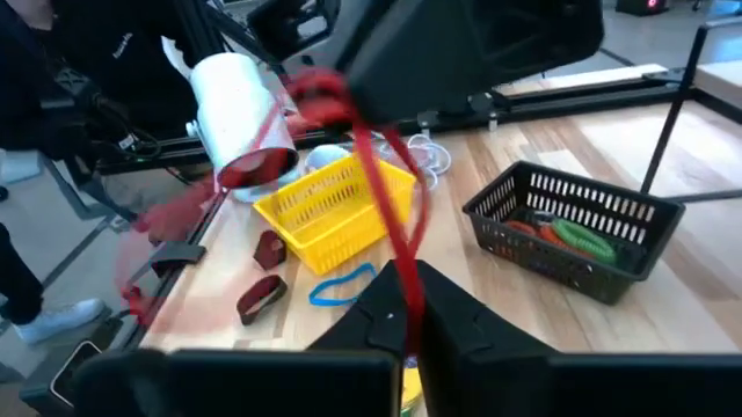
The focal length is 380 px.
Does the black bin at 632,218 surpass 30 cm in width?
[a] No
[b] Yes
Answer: [a] No
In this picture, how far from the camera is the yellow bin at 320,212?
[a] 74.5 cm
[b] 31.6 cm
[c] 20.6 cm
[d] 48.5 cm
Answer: [d] 48.5 cm
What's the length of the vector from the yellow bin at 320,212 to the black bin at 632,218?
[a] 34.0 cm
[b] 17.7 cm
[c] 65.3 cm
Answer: [a] 34.0 cm
